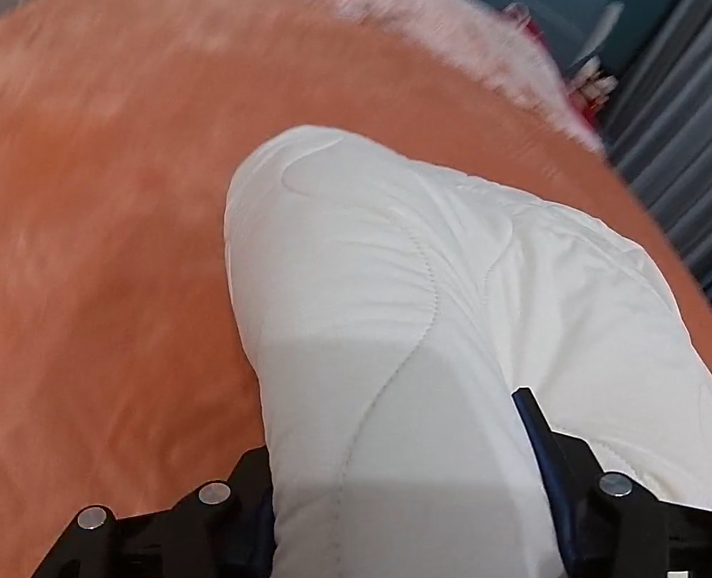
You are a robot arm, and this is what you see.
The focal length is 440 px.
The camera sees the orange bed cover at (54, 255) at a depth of 11 inches.
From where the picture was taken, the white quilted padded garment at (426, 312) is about 4 inches away.
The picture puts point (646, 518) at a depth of 2 inches.
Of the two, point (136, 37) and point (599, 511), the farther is point (136, 37).
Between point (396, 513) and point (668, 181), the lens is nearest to point (396, 513).
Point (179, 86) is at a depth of 19 inches.
